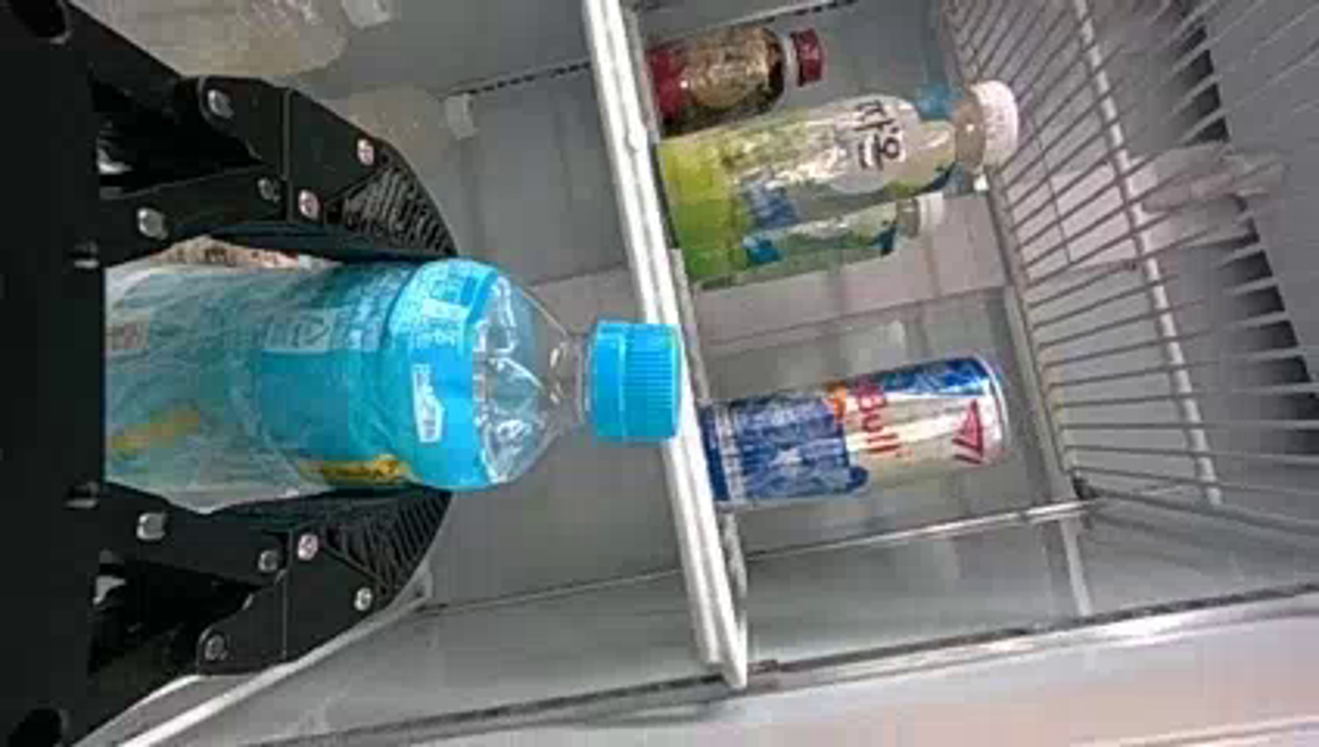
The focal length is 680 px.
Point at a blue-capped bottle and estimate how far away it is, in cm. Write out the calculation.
Position in the image: (371, 375)
Endpoints: (390, 267), (395, 484)
Span in pixels = sqrt((395 - 390)^2 + (484 - 267)^2) = 217 px
Actual span ≈ 5.3 cm
Depth = focal length * actual span / span in pixels = 680 * 5.3 / 217 = 16.6 cm
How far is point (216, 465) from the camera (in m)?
0.17
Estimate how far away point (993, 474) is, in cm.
57.9
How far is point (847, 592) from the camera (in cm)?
40.8
